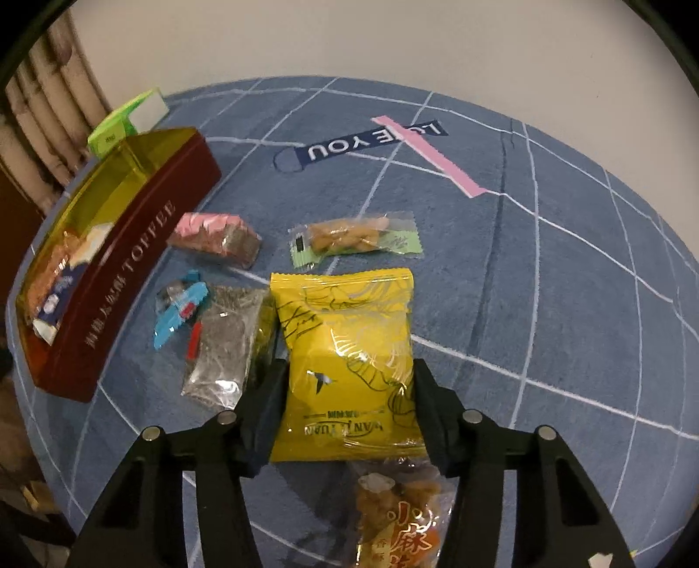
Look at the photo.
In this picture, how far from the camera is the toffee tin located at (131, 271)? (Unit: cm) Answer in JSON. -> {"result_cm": 14.4}
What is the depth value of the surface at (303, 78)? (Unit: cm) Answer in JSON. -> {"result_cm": 28.2}
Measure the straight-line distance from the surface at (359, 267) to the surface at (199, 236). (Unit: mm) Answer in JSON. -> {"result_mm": 93}
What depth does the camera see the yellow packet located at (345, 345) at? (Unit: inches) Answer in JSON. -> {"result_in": 4.2}
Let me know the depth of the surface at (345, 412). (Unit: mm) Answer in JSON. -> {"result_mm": 99}
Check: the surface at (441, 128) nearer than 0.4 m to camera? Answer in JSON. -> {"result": true}
